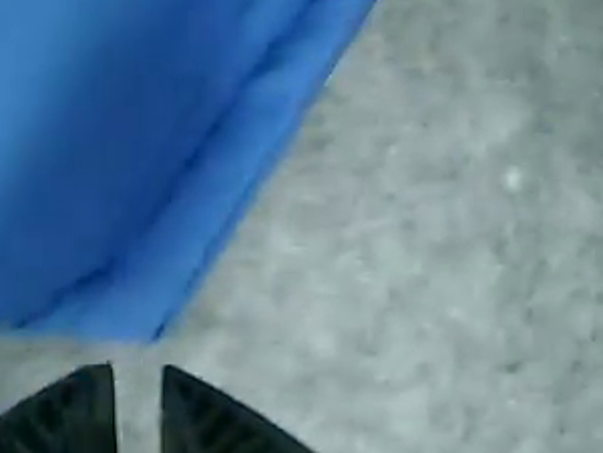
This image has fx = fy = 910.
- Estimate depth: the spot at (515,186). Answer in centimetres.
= 16.3
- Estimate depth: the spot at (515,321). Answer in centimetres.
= 16.7
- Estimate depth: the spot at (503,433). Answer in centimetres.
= 17.0
